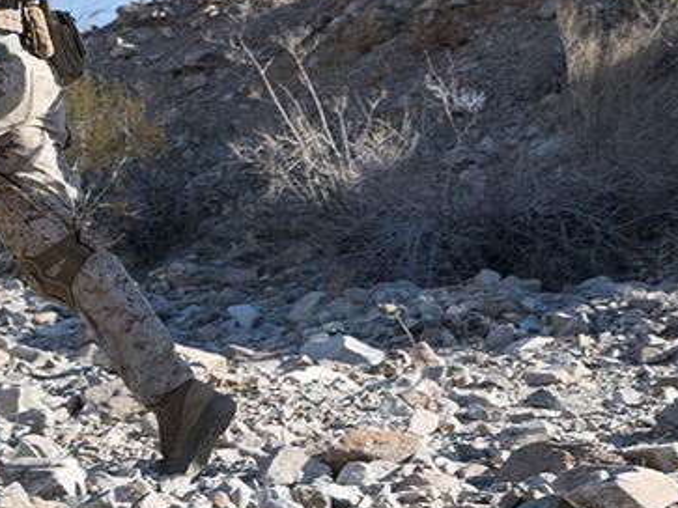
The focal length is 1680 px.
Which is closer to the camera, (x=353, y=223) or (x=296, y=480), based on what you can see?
(x=296, y=480)

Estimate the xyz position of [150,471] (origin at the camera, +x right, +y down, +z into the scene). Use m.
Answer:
(-0.48, 0.55, 4.29)

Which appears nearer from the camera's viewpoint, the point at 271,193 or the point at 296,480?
the point at 296,480

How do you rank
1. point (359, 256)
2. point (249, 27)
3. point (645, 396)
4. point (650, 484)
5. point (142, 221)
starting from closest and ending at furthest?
point (650, 484), point (645, 396), point (359, 256), point (142, 221), point (249, 27)

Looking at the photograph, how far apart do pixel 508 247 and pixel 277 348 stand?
1.88 m

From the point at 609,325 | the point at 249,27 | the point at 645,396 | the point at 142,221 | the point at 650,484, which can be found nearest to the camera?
the point at 650,484

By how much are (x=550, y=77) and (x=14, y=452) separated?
26.9 ft

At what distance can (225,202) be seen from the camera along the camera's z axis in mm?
11090

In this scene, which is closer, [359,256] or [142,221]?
[359,256]

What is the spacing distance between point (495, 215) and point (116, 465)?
467 cm

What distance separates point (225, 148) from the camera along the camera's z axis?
12.6 m

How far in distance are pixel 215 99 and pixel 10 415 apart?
9550 millimetres

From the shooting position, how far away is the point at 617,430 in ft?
15.5

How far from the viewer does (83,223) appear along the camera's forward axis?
4206mm

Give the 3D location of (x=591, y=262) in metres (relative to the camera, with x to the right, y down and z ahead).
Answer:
(1.30, 0.04, 8.65)

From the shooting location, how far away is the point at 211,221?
425 inches

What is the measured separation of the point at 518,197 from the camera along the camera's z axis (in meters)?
8.95

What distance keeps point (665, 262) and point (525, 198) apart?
0.81m

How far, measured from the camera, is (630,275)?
8.65 metres

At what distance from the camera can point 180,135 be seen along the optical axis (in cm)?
1372

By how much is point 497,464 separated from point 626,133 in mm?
5741

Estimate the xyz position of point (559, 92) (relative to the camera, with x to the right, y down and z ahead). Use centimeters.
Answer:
(157, -115, 1194)

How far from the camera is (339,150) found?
10192 millimetres
